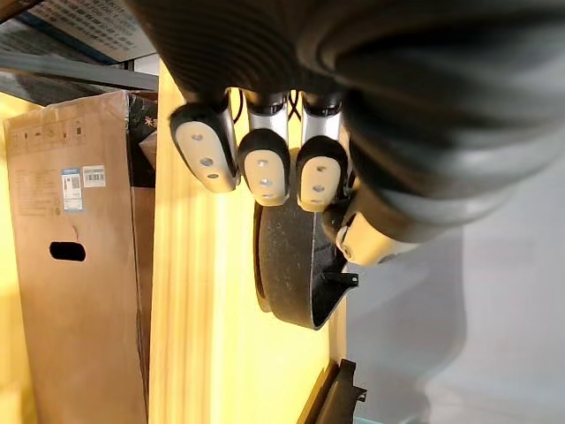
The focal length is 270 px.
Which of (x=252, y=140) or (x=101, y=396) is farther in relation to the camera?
(x=101, y=396)

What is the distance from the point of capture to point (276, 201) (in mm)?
112

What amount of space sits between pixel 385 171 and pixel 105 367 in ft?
1.566

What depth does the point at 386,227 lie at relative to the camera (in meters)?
0.077

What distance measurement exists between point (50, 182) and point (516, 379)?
1.126m

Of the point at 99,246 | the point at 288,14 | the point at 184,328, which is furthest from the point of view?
the point at 99,246

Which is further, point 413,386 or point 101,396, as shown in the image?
point 413,386

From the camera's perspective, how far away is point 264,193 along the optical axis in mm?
107

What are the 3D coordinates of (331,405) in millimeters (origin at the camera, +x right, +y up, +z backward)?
(44, -213, -311)

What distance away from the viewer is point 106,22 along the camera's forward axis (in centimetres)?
70.7

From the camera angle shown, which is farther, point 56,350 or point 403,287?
point 403,287

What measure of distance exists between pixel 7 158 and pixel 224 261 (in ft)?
1.599

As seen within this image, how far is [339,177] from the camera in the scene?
0.096 metres

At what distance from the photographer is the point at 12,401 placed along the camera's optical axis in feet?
1.389

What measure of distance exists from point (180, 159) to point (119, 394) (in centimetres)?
39.0

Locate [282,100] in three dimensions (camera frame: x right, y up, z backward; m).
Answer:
(-0.004, 0.043, -0.094)

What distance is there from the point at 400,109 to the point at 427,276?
852mm

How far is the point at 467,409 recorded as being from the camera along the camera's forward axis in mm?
768

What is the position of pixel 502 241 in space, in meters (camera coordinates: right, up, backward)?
(0.570, -0.054, -0.734)

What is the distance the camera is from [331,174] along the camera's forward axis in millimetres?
95

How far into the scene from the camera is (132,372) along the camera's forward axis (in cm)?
36.6

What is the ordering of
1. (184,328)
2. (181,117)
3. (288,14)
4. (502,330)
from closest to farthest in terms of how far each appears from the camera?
(288,14), (181,117), (184,328), (502,330)

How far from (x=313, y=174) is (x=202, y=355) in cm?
12.6
